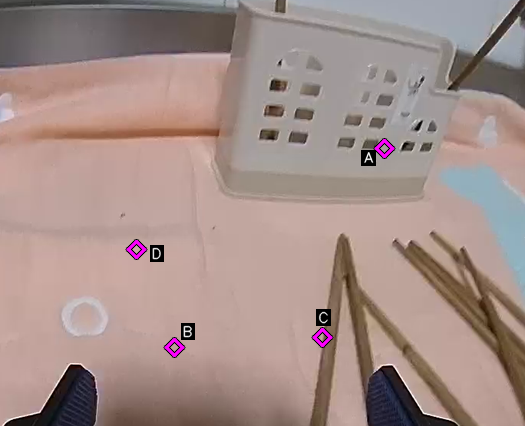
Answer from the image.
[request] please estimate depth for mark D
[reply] 28.8 cm
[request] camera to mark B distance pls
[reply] 23.4 cm
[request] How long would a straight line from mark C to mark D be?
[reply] 12.6 cm
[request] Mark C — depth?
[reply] 26.0 cm
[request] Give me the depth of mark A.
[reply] 37.3 cm
